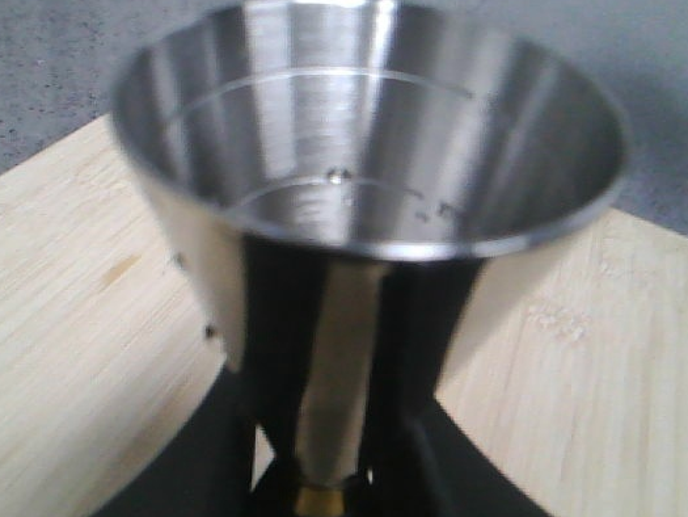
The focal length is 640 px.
Compute the depth of the spot at (227, 465) in camera coordinates.
A. 150 mm B. 76 mm C. 55 mm D. 107 mm
B
What distance separates the spot at (307, 82) from the camera?
A. 49 mm B. 101 mm
B
Depth check: is the spot at (427, 425) in front of the spot at (277, 291) from the camera's point of view?
A. Yes B. No
B
What's the 3D distance the spot at (277, 291) to the spot at (349, 475)?
A. 21 mm B. 42 mm
B
So how far is the spot at (417, 382) from the spot at (227, 465)?
A. 11 mm B. 24 mm
B
